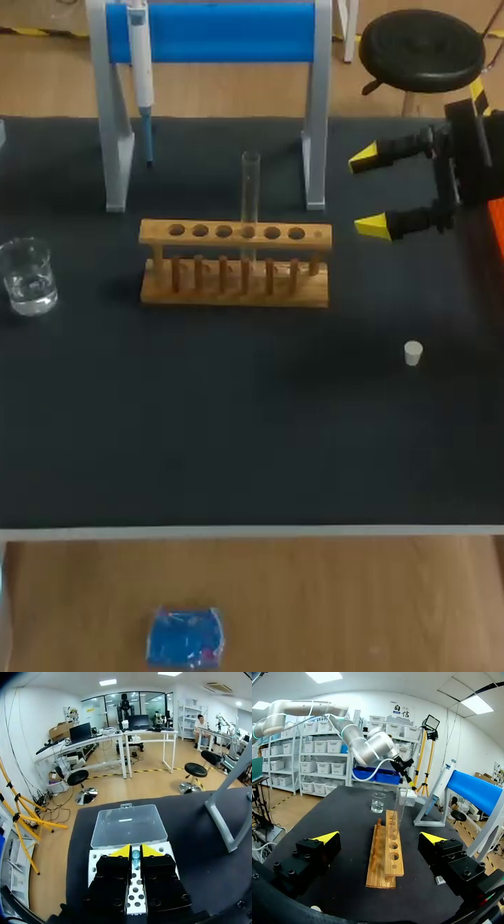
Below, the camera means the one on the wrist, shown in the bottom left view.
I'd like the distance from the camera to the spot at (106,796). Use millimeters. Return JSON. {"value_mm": 1551}
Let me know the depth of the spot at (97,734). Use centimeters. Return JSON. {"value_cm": 143.0}
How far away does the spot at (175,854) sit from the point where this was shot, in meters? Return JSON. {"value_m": 0.191}
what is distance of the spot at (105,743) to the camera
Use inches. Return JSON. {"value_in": 149.3}
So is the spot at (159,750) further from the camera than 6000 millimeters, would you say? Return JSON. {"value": false}
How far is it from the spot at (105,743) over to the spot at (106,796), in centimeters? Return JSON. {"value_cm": 307.3}
